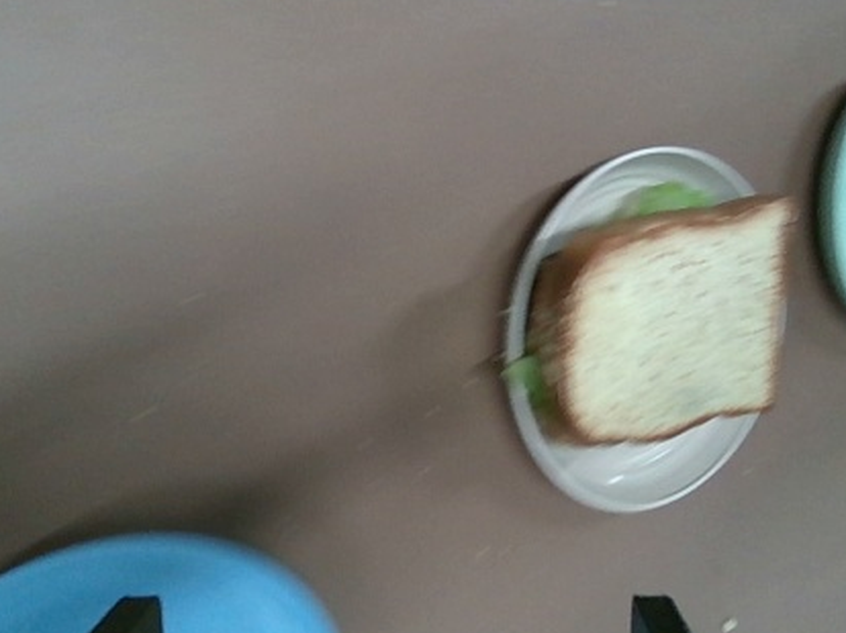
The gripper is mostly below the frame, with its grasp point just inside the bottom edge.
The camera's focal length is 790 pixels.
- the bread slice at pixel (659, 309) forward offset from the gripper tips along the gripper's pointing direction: 219 mm
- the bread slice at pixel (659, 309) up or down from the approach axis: Up
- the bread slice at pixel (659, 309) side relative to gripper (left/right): Right
